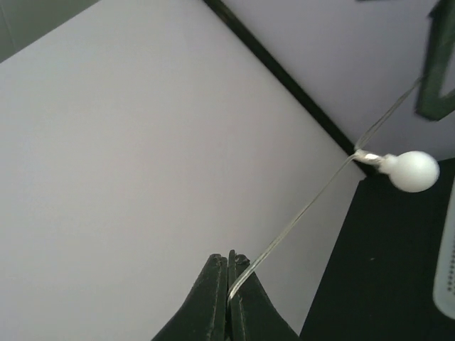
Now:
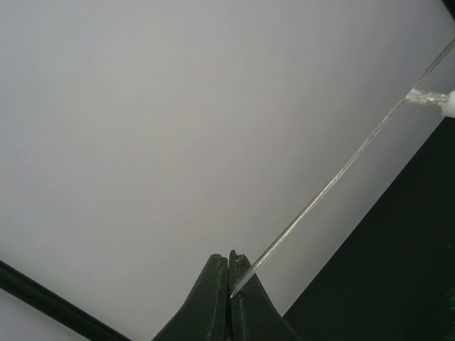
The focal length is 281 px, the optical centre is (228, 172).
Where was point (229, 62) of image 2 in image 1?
[150, 193]
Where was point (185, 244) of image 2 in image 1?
out of view
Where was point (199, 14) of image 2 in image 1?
[116, 152]
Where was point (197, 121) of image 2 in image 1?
[119, 259]
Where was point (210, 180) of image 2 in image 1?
[139, 323]
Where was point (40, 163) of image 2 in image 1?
out of view
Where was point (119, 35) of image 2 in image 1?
[25, 180]
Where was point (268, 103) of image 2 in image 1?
[193, 227]
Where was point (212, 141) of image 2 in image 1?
[138, 277]
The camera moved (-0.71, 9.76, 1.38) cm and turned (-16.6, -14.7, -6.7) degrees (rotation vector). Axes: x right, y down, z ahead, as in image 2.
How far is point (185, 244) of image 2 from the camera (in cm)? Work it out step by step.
Same point in image 1: out of view, so can't triangulate
Estimated depth ≈ 65.4 cm
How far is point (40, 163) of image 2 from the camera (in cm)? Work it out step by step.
Same point in image 1: out of view, so can't triangulate
Estimated depth ≈ 55.9 cm
